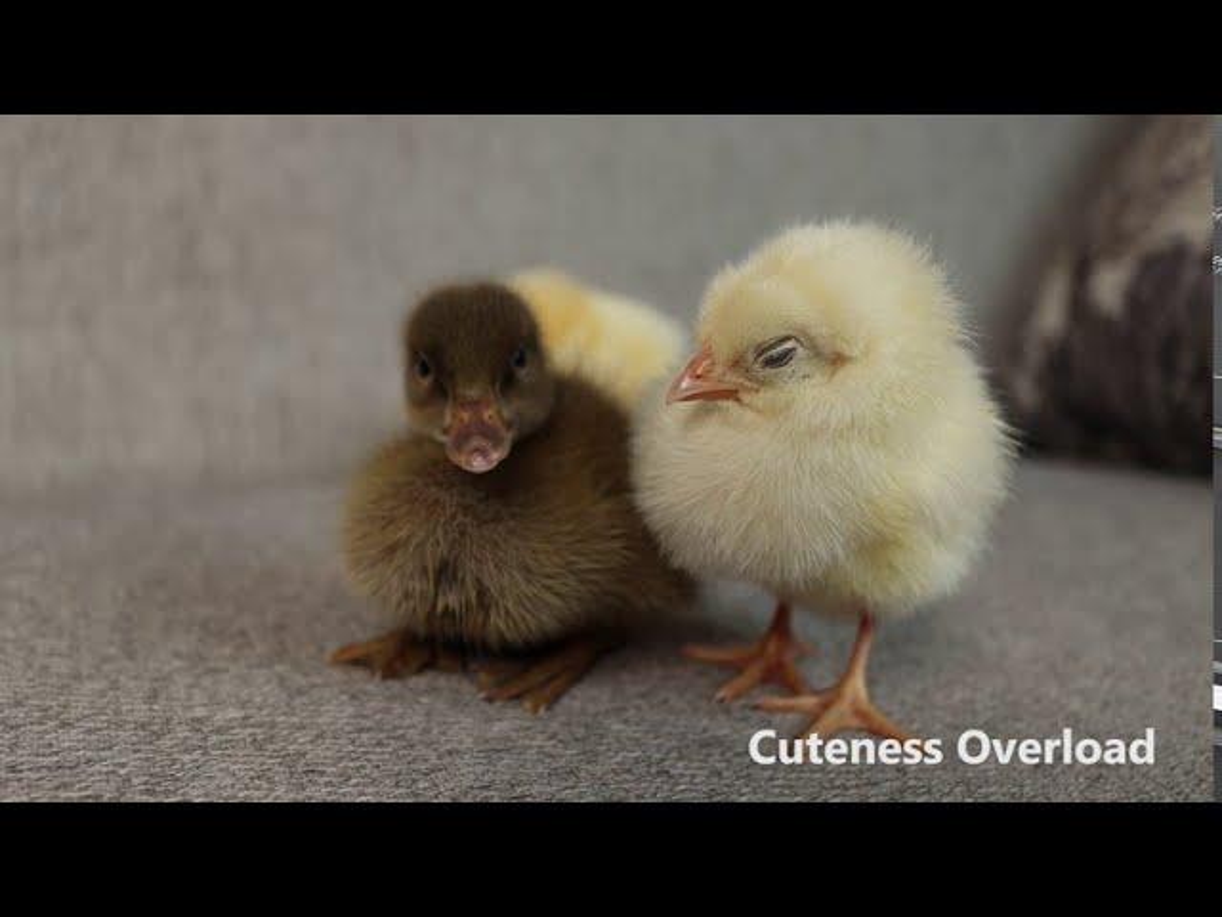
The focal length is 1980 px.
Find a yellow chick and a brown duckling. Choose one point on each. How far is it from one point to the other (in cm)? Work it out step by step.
Yellow chick: at (825, 451), depth ≈ 38.0 cm
Brown duckling: at (501, 509), depth ≈ 41.1 cm
Difference across the image ≈ 6.5 cm
Depth difference = 41.1 - 38.0 = 3.1 cm
Total distance = sqrt(difference across the image^2 + depth difference^2) = sqrt(6.5^2 + 3.1^2) = 7.2 cm
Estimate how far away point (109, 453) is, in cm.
59.0
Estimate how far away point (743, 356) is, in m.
0.383
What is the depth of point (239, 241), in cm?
60.4
